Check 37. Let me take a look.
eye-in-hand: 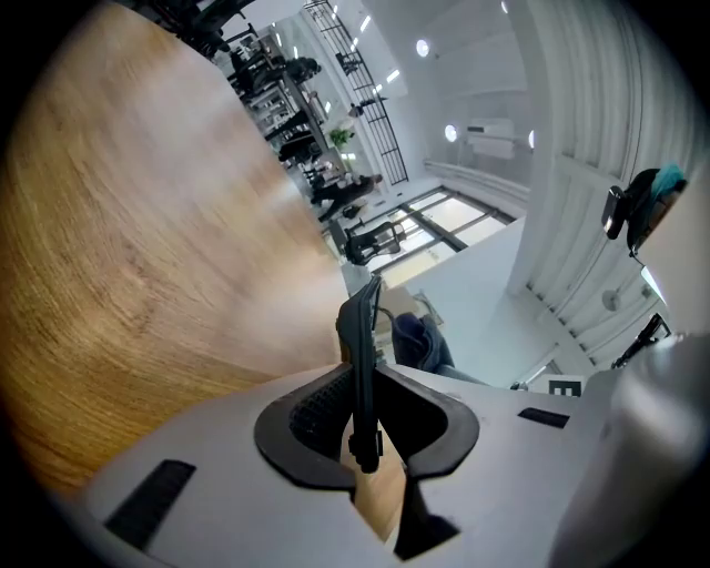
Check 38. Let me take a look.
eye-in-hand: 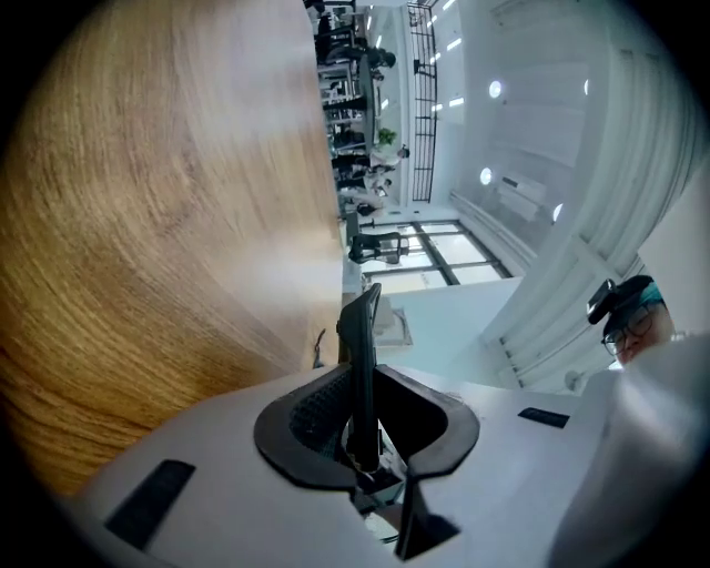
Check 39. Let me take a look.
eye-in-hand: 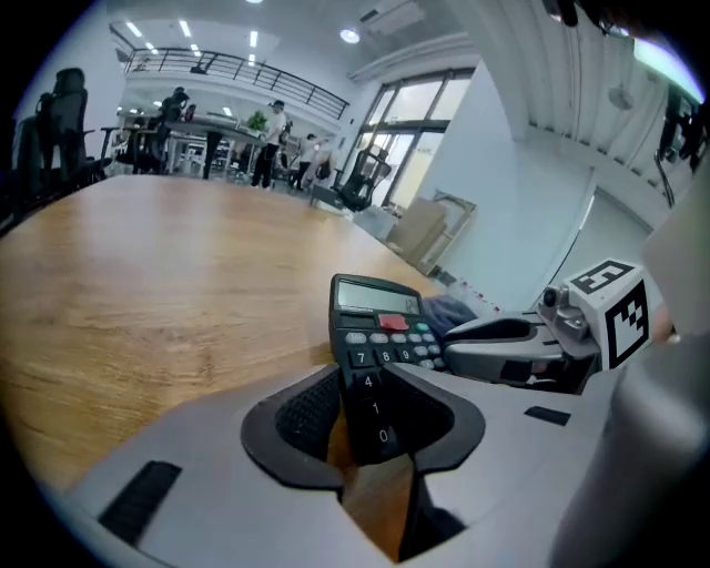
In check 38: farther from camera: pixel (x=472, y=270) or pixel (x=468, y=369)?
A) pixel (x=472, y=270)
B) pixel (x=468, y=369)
A
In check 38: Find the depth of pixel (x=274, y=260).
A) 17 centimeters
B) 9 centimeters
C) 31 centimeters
A
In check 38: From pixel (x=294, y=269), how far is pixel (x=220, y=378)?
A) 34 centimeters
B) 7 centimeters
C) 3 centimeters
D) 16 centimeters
D
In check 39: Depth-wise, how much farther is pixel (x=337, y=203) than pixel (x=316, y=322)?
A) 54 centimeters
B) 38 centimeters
A
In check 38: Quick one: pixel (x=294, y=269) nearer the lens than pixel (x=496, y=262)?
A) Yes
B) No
A
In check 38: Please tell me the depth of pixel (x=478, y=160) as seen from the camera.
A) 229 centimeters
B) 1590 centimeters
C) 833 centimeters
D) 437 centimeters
D
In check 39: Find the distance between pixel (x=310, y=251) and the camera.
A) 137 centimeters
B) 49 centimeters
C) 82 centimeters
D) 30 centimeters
D
